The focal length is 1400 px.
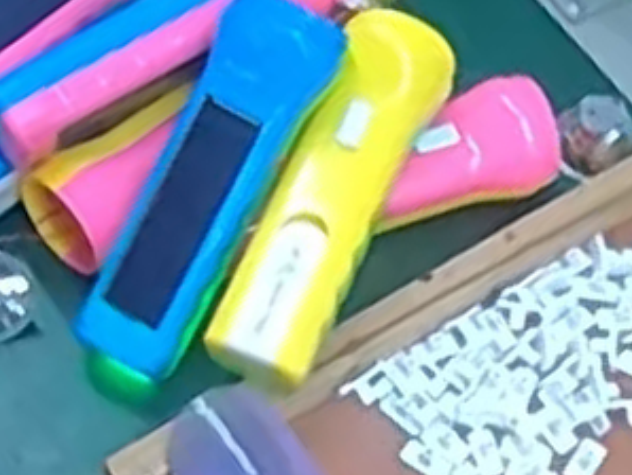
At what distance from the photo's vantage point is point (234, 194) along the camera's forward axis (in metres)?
0.544

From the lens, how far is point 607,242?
1.996 ft

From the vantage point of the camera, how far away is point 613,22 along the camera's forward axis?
2.285ft

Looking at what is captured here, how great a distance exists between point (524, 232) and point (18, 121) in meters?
0.215

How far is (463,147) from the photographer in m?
0.594

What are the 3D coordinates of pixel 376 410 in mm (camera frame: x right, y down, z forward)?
(24, 70, 563)

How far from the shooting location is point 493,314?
584 millimetres

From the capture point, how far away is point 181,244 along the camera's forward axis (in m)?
0.546

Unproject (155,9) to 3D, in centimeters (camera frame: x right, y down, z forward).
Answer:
(-6.5, -9.2, 57.0)

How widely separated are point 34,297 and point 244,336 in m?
0.108

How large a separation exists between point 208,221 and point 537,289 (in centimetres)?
14.5

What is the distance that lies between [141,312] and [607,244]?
0.206 metres

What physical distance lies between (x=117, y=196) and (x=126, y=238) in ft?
0.077

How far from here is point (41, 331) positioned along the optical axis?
580 mm

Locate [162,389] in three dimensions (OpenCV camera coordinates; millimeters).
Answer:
(-63, 62, 568)

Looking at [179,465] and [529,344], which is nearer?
[179,465]

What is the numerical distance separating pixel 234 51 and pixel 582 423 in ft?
0.664

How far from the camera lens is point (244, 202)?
547mm

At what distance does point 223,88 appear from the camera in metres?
0.549
